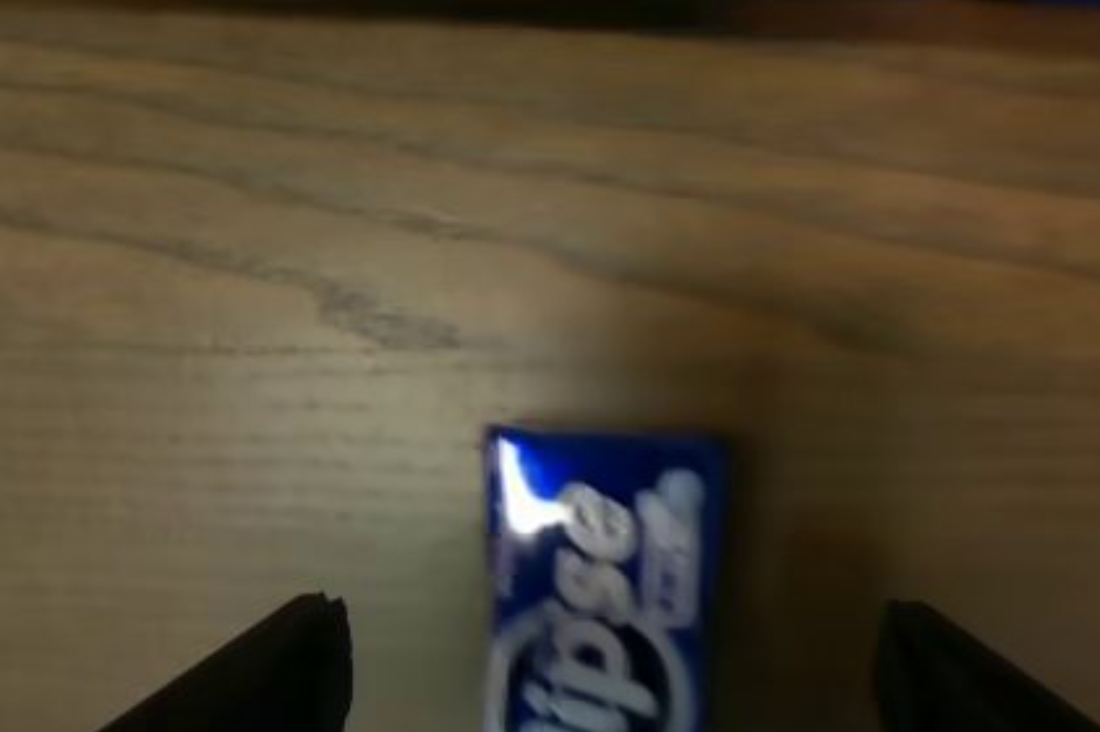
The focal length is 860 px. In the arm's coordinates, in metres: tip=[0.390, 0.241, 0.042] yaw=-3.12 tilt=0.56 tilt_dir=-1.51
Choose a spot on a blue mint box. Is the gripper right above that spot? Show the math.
Blue mint box: pixel (607, 500)
Going straight down, the gripper lands at: (629, 565)
Gap right in the image ≈ -0.004 m
Gap up in the image ≈ 0.009 m
Image right, in the arm's axes = (cos(yaw), sin(yaw)) = (cos(-3.12), sin(-3.12)) = (-1.000, -0.022)
Image up, in the arm's axes = (-sin(yaw), cos(yaw)) = (0.022, -1.000)
Move = gap right × image right + gap up × image up = -0.004 × (-1.000, -0.022) + 0.009 × (0.022, -1.000) = (0.004, -0.009) m
Goal = tip + move = (0.390, 0.241) + (0.004, -0.009) = (0.394, 0.232) m
Distance to move = √(0.004² + (-0.009)²) = 0.010 m
Lined up (within 0.02 m)? 0.010 < 0.02, so yes
